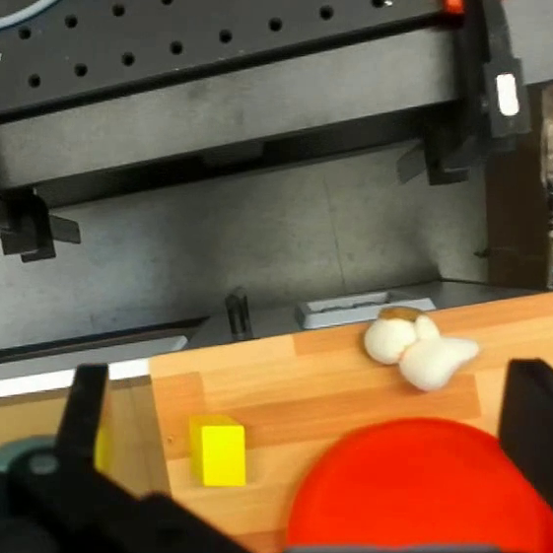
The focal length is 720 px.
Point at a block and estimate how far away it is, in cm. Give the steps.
Position in the image: (215, 432)
Endpoints: (216, 415), (218, 486)
Size in pixels = √((218 − 216)² + (486 − 415)²) = 71 px
Physical size ≈ 4.8 cm
Depth = focal length × physical size ÷ size in pixels = 720 × 4.8 ÷ 71 = 48.7 cm
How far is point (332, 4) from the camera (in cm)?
36.5
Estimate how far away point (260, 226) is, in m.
1.095
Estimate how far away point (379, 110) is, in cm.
37.6
